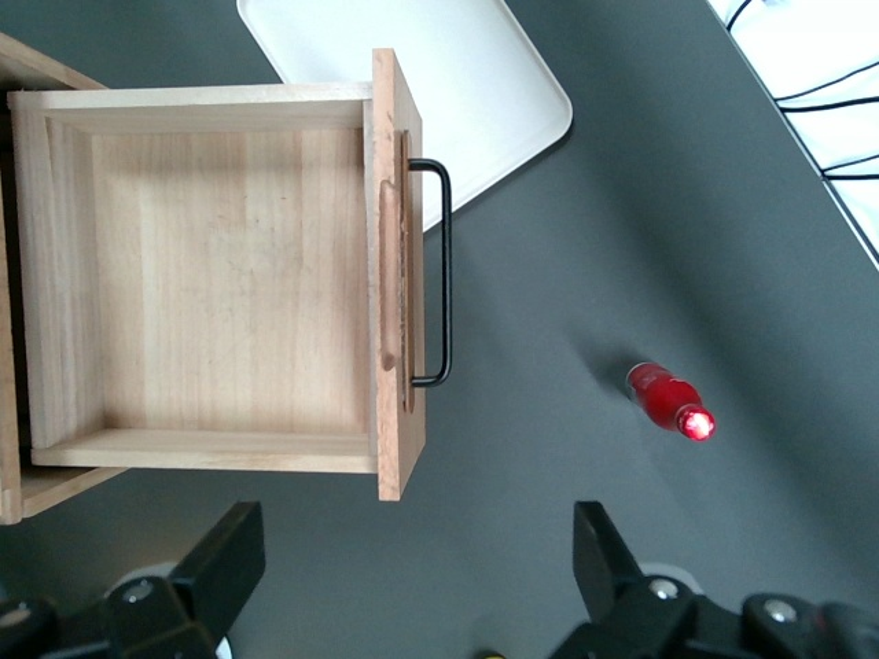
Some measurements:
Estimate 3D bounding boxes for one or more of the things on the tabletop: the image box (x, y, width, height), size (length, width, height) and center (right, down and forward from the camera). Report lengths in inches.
1. wooden drawer box: [8, 49, 418, 451]; [12.3, 11.5, 12.0]; [-6.2, -1.9, 20.6] in
2. red bottle: [626, 362, 90, 80]; [1.7, 1.6, 7.6]; [8.8, 2.6, 21.1] in

